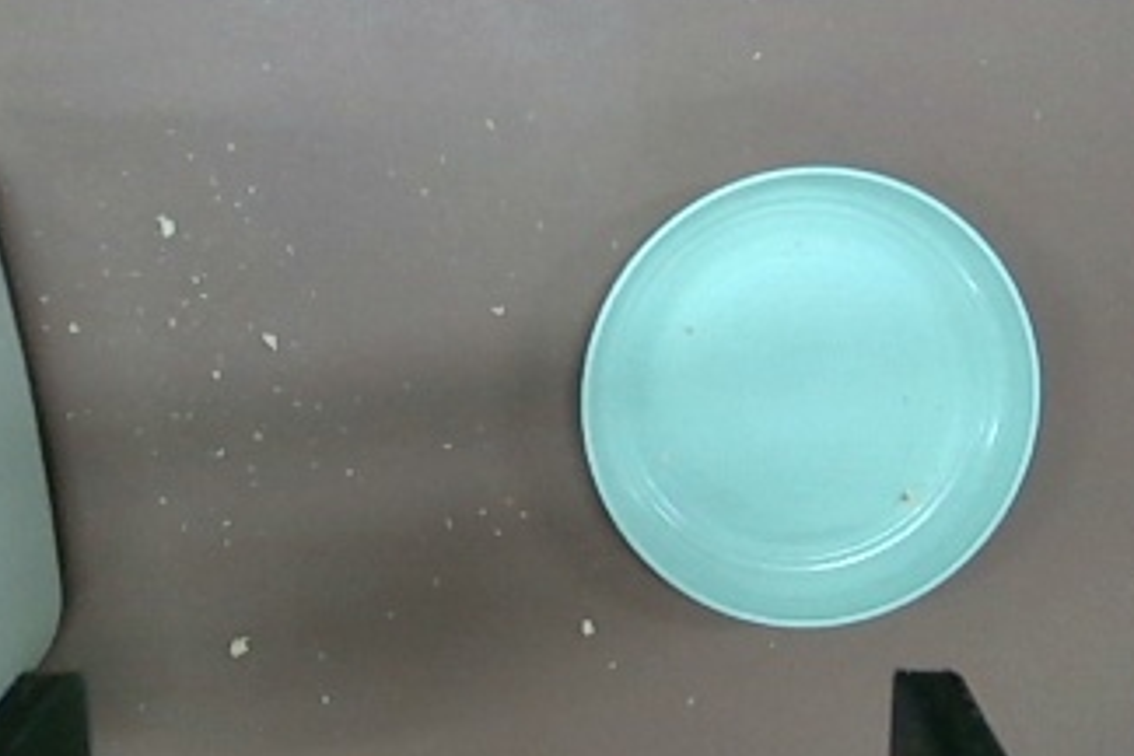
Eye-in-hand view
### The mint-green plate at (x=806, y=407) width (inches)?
around 7.8 inches

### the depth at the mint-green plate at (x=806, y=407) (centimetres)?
around 59.5 centimetres

